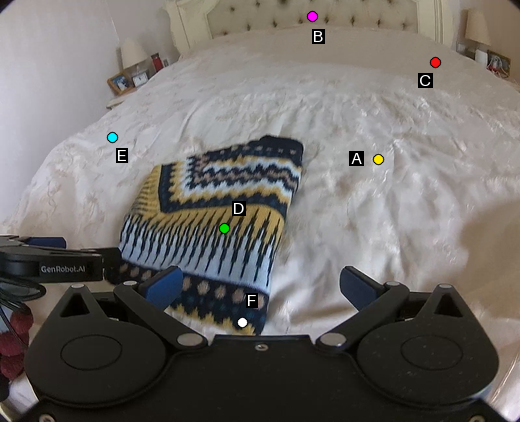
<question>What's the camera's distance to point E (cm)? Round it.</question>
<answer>Seen from the camera, point E lies at a depth of 59 cm.</answer>
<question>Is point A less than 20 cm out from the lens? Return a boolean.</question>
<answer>False</answer>
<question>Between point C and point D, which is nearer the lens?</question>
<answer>For point D versus point C, closer to the camera is point D.</answer>
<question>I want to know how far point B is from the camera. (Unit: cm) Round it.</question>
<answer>In camera coordinates, point B has a depth of 94 cm.</answer>
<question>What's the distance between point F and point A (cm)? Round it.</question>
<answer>Between point F and point A, the distance is 30 cm.</answer>
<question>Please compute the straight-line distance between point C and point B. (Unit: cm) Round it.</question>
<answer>The distance from point C to point B is 69 cm.</answer>
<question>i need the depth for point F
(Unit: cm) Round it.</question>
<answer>Point F has a depth from the camera of 19 cm.</answer>
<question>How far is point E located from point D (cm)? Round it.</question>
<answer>Straight-line distance, point E to point D: 59 cm.</answer>
